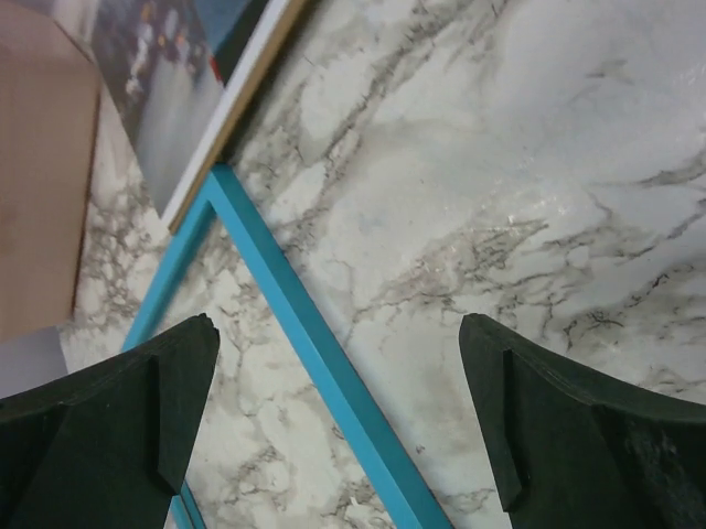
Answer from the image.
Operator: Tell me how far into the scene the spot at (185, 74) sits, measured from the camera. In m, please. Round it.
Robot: 0.36 m
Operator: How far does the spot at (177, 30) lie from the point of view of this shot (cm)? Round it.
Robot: 36 cm
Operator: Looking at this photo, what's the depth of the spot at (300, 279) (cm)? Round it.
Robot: 31 cm
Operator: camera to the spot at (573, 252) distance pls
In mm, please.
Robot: 194 mm
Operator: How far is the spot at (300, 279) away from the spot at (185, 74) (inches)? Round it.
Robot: 8 in
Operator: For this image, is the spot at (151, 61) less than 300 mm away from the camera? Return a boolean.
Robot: False
